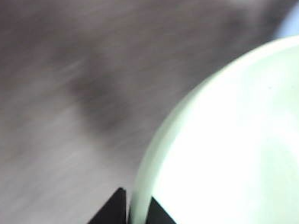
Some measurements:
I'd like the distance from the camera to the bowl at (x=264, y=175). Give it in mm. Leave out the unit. 162
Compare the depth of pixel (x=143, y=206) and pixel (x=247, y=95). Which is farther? pixel (x=247, y=95)
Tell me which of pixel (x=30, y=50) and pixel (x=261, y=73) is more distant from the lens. pixel (x=30, y=50)
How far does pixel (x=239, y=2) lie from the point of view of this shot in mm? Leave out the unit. 247
